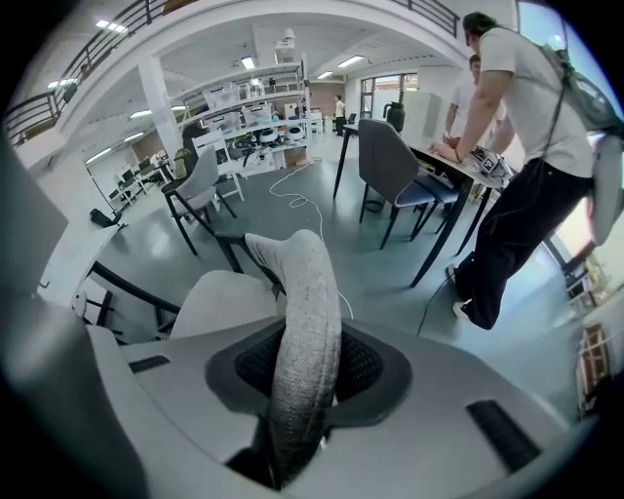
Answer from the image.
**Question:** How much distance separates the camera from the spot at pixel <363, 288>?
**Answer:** 914 mm

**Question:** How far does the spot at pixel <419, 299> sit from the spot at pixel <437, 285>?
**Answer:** 208 mm

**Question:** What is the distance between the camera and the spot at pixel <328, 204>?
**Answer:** 1568 mm

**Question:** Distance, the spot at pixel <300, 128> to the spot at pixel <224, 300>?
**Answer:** 2650 mm

